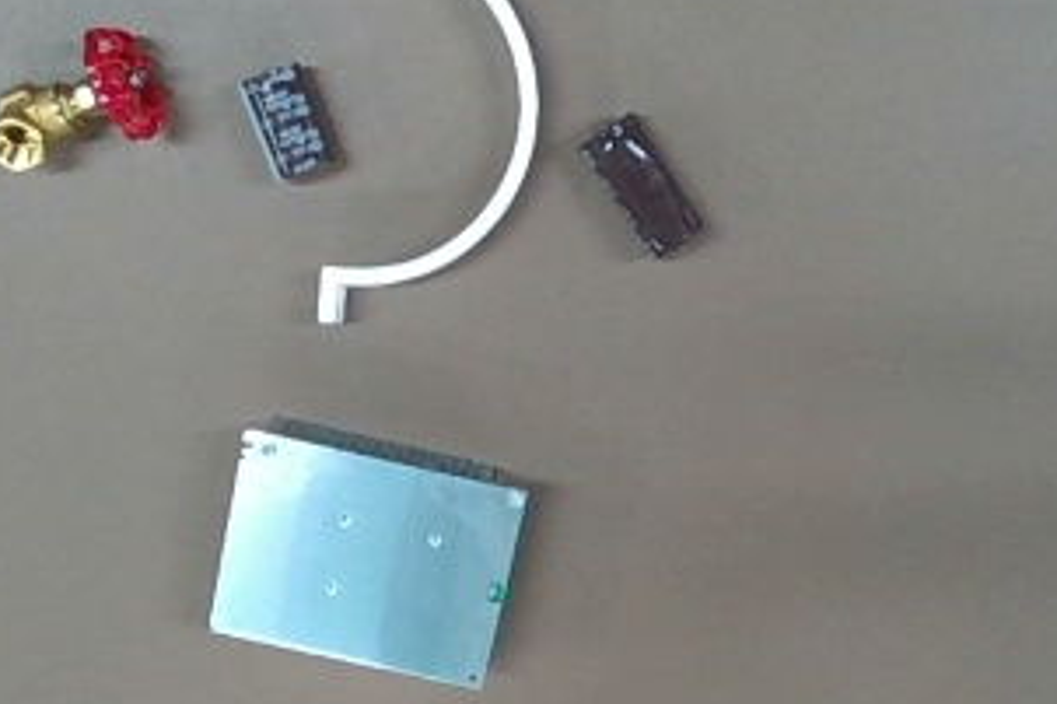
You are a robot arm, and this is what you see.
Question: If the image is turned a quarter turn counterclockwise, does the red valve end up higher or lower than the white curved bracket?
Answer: lower

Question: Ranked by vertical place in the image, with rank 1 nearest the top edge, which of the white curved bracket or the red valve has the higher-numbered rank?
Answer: the white curved bracket

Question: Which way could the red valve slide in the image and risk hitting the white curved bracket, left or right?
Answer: right

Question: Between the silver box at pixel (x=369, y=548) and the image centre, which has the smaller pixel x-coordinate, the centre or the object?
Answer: the object

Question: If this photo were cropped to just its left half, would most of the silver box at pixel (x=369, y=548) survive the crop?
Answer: yes

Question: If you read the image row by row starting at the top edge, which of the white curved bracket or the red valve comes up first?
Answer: the red valve

